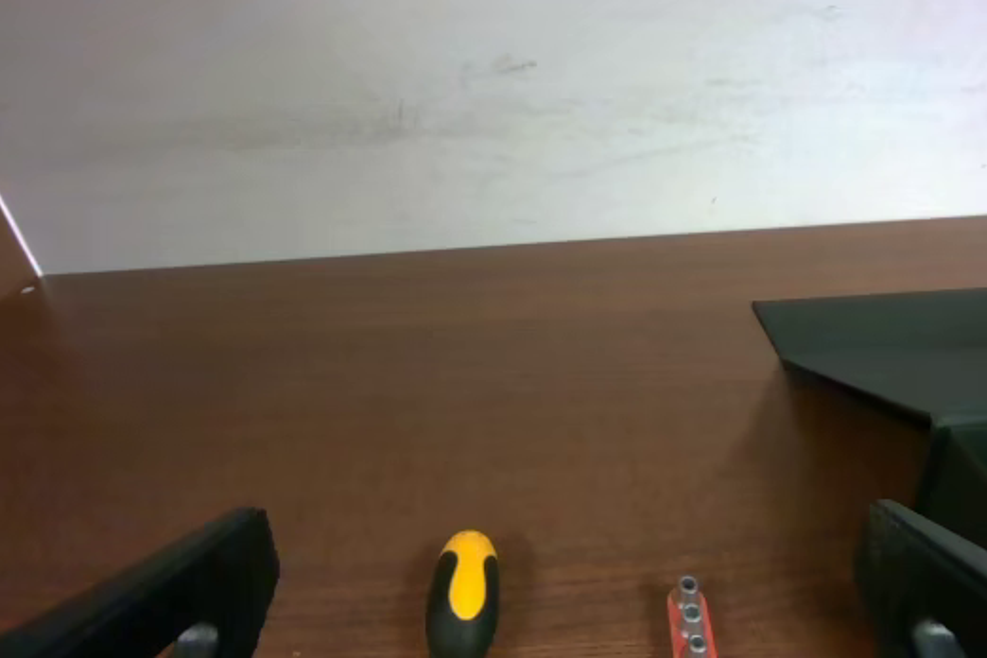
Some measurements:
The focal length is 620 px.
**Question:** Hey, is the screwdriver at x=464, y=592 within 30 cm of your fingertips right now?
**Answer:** Yes

